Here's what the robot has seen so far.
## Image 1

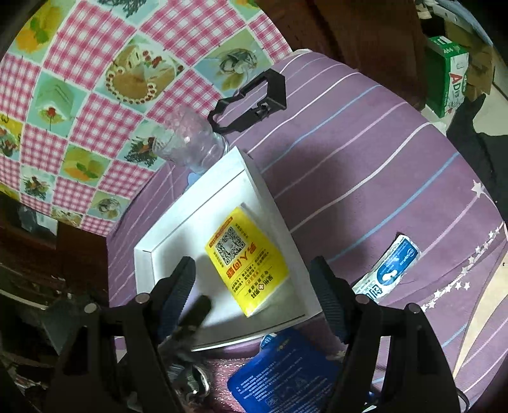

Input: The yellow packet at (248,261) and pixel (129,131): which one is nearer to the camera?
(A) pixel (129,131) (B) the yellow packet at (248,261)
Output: B
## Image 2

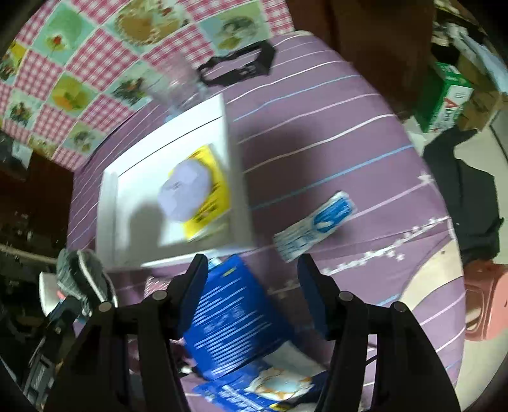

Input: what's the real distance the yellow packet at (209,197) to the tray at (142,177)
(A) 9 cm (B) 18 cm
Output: B
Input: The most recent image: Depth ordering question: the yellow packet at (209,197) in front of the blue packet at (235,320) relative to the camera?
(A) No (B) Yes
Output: A
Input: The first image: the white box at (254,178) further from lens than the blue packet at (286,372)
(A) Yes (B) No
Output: A
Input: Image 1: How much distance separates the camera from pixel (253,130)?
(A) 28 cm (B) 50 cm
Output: A
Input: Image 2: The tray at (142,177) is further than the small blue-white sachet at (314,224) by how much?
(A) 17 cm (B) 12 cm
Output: B
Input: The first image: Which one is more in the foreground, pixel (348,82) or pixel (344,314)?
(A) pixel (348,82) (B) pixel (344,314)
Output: B
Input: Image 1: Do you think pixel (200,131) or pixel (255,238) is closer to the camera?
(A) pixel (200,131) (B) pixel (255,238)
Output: B
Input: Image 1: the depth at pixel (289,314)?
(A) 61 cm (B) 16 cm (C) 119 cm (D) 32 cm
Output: B
